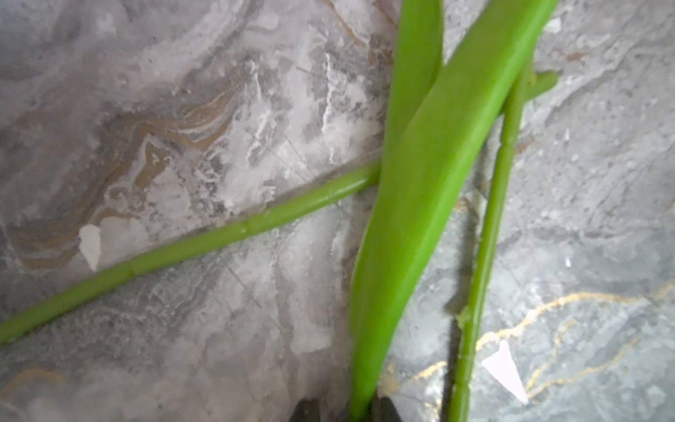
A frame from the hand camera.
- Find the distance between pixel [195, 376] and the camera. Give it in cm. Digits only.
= 9.2
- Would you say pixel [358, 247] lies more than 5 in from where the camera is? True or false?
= false
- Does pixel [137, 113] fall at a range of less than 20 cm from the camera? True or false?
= true
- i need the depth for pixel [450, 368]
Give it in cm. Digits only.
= 9.4
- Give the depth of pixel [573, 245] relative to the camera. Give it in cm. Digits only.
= 9.8
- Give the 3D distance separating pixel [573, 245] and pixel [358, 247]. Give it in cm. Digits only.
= 6.8
